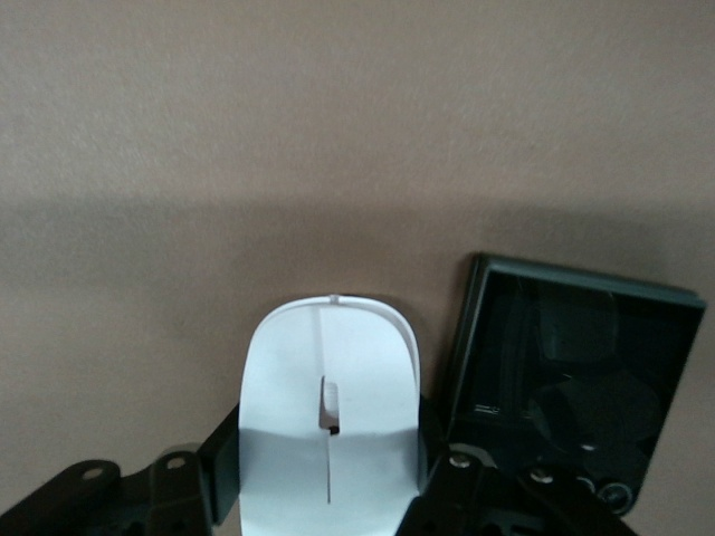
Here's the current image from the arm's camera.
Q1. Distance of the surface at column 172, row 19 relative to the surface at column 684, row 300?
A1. 182 mm

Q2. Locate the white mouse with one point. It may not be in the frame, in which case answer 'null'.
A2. column 331, row 391

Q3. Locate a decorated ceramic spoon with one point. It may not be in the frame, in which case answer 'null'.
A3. null

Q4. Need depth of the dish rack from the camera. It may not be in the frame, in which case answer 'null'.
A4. null

